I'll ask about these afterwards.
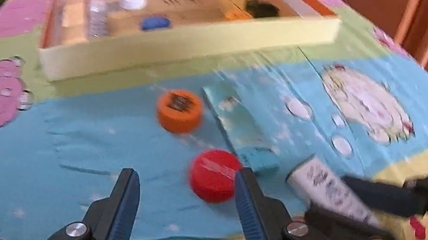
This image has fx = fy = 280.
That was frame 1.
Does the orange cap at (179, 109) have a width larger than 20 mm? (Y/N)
Y
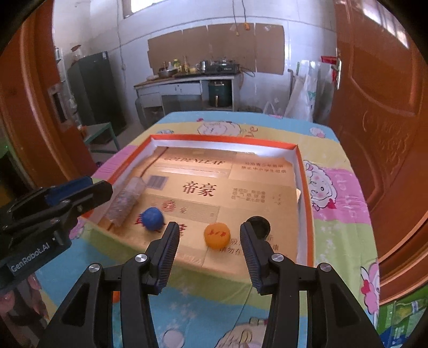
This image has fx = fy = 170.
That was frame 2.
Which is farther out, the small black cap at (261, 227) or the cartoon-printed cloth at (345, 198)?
cartoon-printed cloth
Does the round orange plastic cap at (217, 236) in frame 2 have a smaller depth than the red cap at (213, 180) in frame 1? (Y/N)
N
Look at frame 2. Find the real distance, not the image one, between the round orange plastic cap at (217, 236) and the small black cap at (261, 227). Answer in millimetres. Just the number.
50
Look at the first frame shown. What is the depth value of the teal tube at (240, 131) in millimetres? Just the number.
184
